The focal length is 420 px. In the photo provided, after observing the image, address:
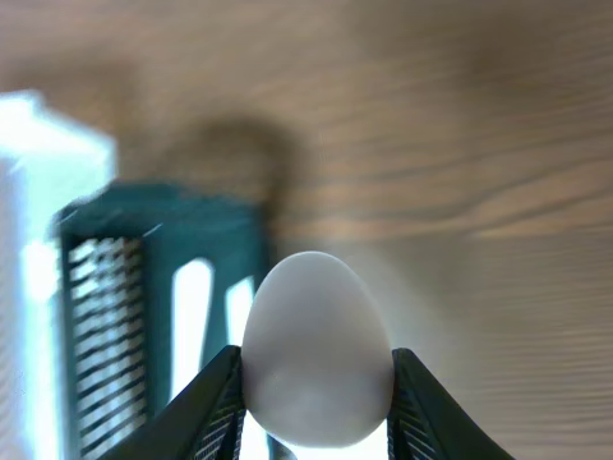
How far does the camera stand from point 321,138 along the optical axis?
31.5 centimetres

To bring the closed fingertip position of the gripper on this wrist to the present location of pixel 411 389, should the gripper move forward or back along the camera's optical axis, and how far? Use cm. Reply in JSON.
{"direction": "back", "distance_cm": 1.9}

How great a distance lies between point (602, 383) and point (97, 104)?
44.1 centimetres

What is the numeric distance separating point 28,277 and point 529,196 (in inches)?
15.99

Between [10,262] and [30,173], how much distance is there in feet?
0.253

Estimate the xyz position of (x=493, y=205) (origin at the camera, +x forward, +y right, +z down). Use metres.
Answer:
(0.291, 0.133, -0.018)

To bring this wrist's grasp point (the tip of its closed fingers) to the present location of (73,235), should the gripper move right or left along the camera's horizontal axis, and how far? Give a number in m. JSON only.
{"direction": "left", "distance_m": 0.150}

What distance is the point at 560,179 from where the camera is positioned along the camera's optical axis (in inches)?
11.14

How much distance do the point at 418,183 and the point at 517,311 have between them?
0.376ft

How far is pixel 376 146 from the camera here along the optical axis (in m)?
0.307

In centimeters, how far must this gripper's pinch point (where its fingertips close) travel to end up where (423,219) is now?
22.6

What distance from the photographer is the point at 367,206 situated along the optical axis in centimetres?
30.9

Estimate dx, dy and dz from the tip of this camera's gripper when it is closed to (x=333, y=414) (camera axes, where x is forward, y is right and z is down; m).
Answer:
(-0.006, 0.004, 0.005)

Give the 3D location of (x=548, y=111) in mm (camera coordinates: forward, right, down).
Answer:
(284, 169, -83)

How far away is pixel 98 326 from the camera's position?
28.1 cm

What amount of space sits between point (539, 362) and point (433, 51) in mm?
234

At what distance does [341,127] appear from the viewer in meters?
0.312

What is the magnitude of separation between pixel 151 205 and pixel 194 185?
3.55 inches

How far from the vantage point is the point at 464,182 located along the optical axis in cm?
29.5

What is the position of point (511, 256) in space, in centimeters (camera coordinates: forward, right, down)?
(29.0, 14.5, 1.8)

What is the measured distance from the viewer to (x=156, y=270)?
13.16 inches

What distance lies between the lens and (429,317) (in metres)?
0.301

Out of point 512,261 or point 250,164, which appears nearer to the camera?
point 512,261

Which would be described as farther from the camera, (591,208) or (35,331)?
(35,331)

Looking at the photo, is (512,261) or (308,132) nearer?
(512,261)
